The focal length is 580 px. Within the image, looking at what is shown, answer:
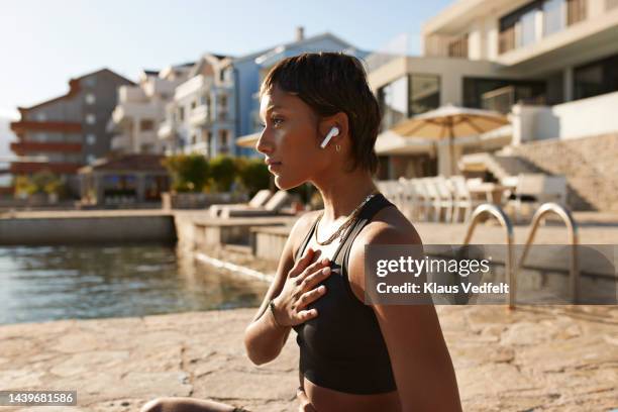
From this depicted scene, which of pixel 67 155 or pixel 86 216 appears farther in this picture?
pixel 67 155

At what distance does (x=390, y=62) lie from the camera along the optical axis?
25266mm

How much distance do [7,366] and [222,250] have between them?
8573 mm

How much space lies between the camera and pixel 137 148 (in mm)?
56344

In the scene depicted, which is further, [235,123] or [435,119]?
[235,123]

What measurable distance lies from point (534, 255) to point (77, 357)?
13.4 feet

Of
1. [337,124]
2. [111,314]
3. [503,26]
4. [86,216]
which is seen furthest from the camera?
[503,26]

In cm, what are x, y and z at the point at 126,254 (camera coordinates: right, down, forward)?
(-436, 117, 1380)

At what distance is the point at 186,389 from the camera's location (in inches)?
110

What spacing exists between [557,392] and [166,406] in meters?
1.99

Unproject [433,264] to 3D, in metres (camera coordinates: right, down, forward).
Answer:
(0.27, 0.12, 1.23)

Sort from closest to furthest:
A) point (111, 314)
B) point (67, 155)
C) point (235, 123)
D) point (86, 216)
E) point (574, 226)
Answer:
1. point (574, 226)
2. point (111, 314)
3. point (86, 216)
4. point (235, 123)
5. point (67, 155)

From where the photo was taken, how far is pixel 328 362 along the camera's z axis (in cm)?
126

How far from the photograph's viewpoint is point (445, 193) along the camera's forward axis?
38.8 ft

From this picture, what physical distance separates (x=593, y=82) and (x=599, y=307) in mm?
19341

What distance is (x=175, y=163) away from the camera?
25.9 m

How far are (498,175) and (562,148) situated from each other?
1.87 m

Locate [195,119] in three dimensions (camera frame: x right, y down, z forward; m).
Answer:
(-8.69, -6.61, 44.09)

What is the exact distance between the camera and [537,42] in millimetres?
21609

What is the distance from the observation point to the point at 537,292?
5.20m

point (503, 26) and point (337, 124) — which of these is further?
point (503, 26)

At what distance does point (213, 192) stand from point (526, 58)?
573 inches

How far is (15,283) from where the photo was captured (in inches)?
388
